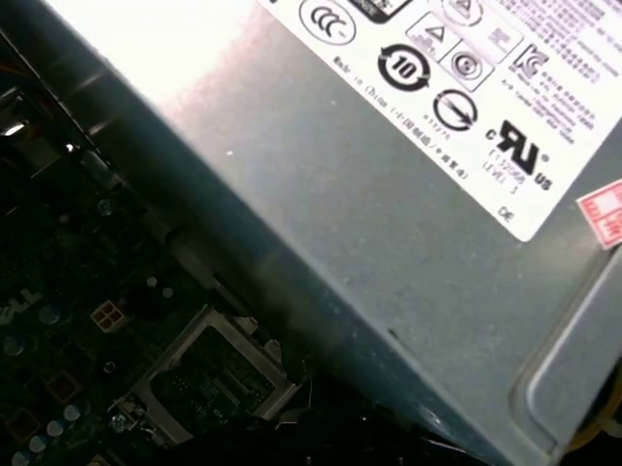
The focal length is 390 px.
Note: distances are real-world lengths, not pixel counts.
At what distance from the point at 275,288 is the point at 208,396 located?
116 millimetres

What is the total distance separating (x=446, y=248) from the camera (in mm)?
43

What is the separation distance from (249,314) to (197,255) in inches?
1.43

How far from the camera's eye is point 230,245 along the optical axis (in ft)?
0.24

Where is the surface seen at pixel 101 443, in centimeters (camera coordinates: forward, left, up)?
(15.1, 8.3, -8.2)

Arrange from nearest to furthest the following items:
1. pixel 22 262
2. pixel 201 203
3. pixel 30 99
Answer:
pixel 201 203 < pixel 30 99 < pixel 22 262

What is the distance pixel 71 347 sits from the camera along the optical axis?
160 millimetres

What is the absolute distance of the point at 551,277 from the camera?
0.04 m

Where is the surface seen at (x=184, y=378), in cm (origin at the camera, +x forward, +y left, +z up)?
(16.5, 5.4, -6.0)

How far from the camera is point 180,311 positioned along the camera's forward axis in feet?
0.56

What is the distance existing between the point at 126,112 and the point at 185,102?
0.69 inches

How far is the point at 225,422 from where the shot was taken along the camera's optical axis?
0.538 feet

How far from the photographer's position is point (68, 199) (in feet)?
0.56

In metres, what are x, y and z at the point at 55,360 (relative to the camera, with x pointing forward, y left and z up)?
(0.158, 0.106, -0.051)

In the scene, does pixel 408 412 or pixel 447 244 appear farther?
pixel 408 412

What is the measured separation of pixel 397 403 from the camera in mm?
65

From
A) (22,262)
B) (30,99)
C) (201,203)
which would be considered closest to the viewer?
(201,203)

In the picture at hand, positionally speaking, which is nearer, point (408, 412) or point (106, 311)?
point (408, 412)

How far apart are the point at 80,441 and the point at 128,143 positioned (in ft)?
0.44

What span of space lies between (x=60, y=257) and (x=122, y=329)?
0.04 m

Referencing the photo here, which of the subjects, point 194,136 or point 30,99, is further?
point 30,99

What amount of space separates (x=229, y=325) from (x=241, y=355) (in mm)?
14

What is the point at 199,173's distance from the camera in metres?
0.05
